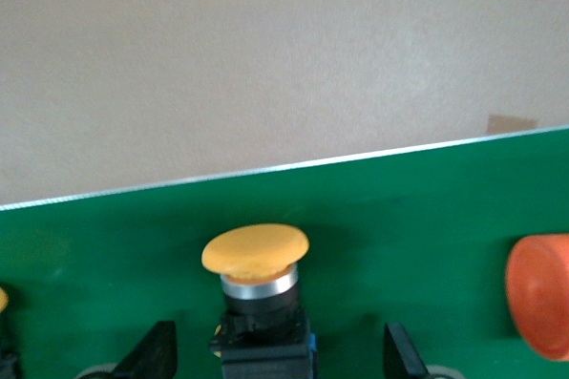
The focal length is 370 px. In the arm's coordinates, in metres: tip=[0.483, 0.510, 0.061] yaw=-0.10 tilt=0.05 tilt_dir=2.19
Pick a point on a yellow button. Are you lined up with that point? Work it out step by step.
Yellow button: at (255, 303)
Going straight down, the gripper lands at: (283, 334)
Gap right in the picture ≈ -0.008 m
Gap up in the picture ≈ 0.023 m
Picture right, in the arm's axes = (cos(yaw), sin(yaw)) = (cos(-0.10), sin(-0.10)) = (0.995, -0.100)
Picture up, in the arm's axes = (-sin(yaw), cos(yaw)) = (0.100, 0.995)
Move = gap right × picture right + gap up × picture up = -0.008 × (0.995, -0.100) + 0.023 × (0.100, 0.995) = (-0.006, 0.024) m
New position = tip + move = (0.483, 0.510) + (-0.006, 0.024) = (0.477, 0.534) m
Length of the move = √((-0.006)² + 0.024²) = 0.025 m
Lined up (within 0.02 m)? 0.025 ≥ 0.02, so no
